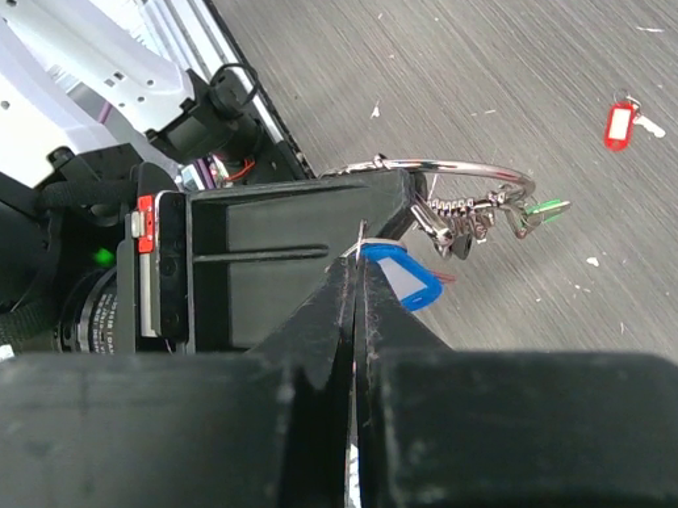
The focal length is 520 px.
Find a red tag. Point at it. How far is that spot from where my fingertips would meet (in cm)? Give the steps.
Where the fingertips would meet: at (355, 268), depth: about 14.9 cm
Red tag: at (623, 112), depth: about 50.4 cm
Forward = object depth - fingertip depth = 50.4 - 14.9 = 35.5 cm
Right of the fingertips: about 25.8 cm
Down from the fingertips: about -11.1 cm
Total distance = sqrt(forward^2 + right^2 + down^2) = sqrt(35.5^2 + 25.8^2 + (-11.1)^2) = 45.3 cm
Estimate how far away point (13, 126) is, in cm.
26.8
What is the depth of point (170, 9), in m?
0.73
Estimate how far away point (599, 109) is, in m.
0.52
